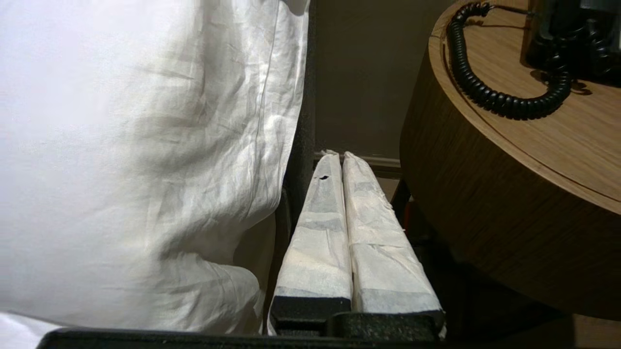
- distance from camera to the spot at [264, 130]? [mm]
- From the lens, the spot at [264, 130] is about 292 millimetres away.
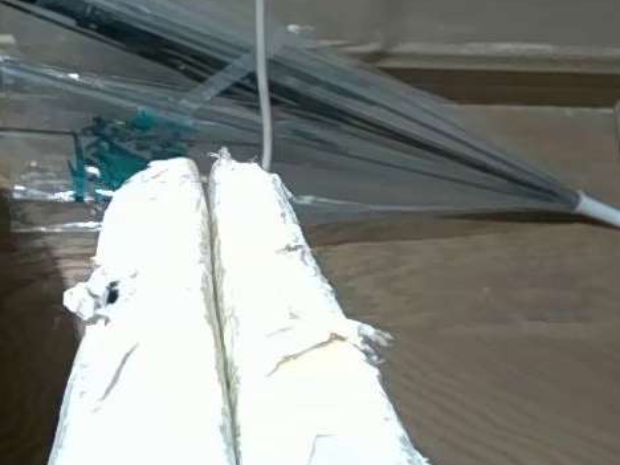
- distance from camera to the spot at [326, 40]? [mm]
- From the lens, the spot at [326, 40] is about 811 millimetres away.
